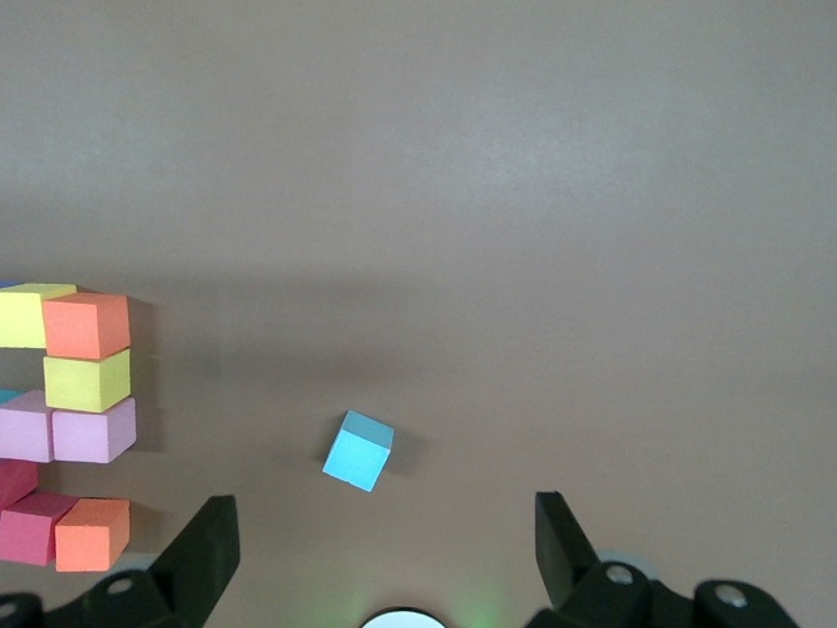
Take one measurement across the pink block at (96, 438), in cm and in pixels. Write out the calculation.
Physical size ≈ 5.9 cm
Opposite edges: (92, 413), (100, 462)
Size in the image = √((100 - 92)² + (462 - 413)²) = 50 px
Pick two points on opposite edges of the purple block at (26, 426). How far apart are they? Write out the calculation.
Physical size ≈ 7.8 cm
Opposite edges: (26, 393), (26, 459)
Size in the image = 459 - 393 = 66 px
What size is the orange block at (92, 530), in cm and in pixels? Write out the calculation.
Physical size ≈ 8.4 cm
Opposite edges: (92, 499), (92, 571)
Size in the image = 571 - 499 = 72 px
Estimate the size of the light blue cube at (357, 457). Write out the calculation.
Physical size ≈ 7.7 cm
Opposite edges: (347, 481), (374, 420)
Size in the image = √((374 - 347)² + (481 - 420)²) = 67 px
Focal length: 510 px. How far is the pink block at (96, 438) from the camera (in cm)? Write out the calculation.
Distance = focal length × physical size / size in the image = 510 × 5.9 / 50 = 60.2 cm
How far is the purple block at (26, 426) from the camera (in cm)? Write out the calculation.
Distance = focal length × physical size / size in the image = 510 × 7.8 / 66 = 60.3 cm
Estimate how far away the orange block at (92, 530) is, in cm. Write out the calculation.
Distance = focal length × physical size / size in the image = 510 × 8.4 / 72 = 59.5 cm
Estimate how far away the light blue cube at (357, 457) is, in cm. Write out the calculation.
Distance = focal length × physical size / size in the image = 510 × 7.7 / 67 = 58.6 cm
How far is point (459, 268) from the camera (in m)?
0.58
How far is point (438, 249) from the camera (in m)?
0.58
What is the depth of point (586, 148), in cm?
55.4
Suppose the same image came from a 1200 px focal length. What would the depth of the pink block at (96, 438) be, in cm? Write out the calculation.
Distance = focal length × physical size / size in the image = 1200 × 5.9 / 50 = 141.6 cm
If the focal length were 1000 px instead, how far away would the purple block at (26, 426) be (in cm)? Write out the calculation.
Distance = focal length × physical size / size in the image = 1000 × 7.8 / 66 = 118.2 cm
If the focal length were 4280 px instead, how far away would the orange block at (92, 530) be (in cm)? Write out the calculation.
Distance = focal length × physical size / size in the image = 4280 × 8.4 / 72 = 499.3 cm
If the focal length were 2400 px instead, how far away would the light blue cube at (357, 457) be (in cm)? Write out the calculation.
Distance = focal length × physical size / size in the image = 2400 × 7.7 / 67 = 275.8 cm
